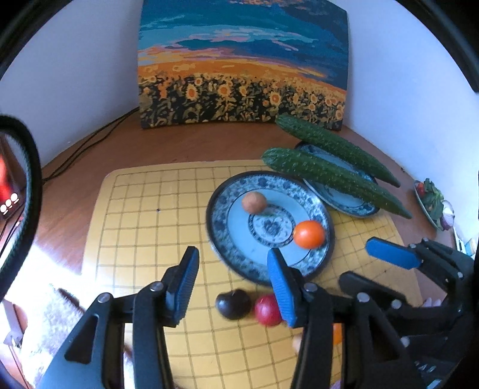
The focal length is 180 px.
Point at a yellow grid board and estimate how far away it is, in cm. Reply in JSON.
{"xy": [143, 215], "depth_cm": 19.3}
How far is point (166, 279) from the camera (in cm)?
8.3
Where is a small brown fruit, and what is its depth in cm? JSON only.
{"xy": [254, 202], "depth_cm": 19.4}
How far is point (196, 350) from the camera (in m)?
0.118
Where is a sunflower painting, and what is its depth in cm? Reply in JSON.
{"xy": [239, 74], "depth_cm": 29.0}
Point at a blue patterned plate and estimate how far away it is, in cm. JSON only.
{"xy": [227, 239], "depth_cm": 18.1}
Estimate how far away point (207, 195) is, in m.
0.221
